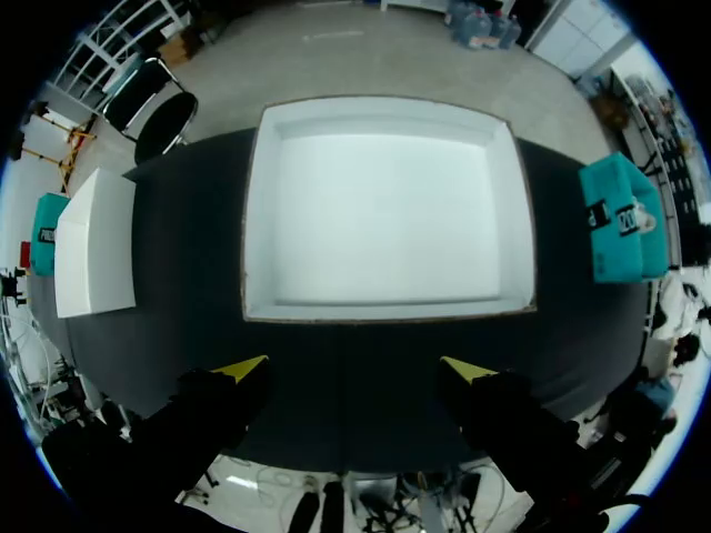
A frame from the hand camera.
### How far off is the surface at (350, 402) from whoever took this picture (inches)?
13.7 inches

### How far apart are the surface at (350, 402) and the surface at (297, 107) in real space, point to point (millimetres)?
461 millimetres

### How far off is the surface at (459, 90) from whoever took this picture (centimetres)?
59.2 centimetres

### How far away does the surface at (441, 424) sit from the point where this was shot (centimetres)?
34.6 centimetres

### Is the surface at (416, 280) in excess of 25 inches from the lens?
No

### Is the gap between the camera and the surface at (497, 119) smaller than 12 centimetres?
No

